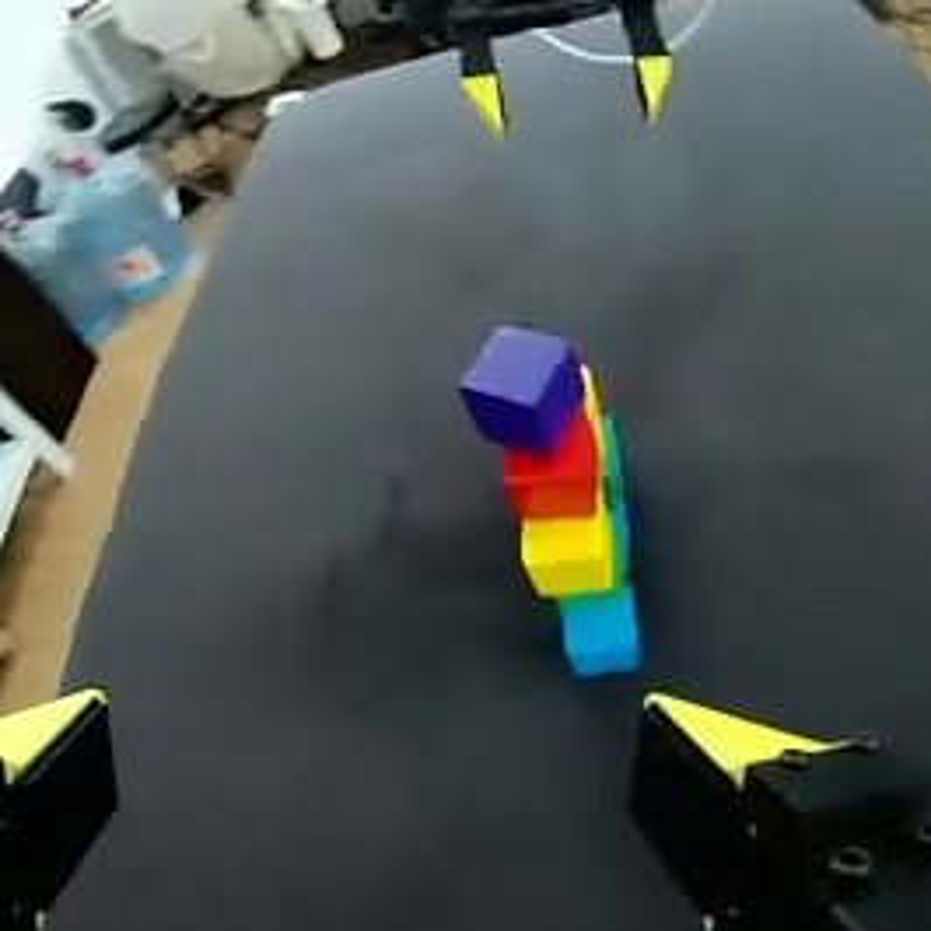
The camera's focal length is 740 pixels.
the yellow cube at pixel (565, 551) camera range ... 26 cm
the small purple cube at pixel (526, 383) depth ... 24 cm
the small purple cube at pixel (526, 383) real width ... 4 cm
